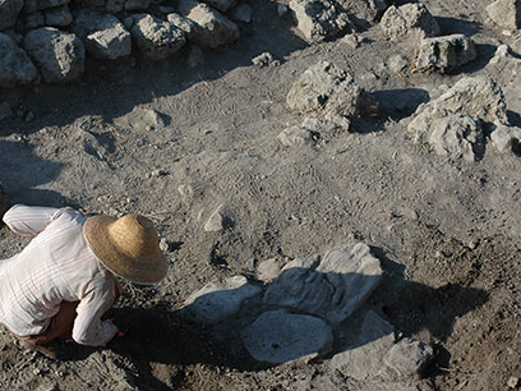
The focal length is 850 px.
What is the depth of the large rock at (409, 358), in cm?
483.2
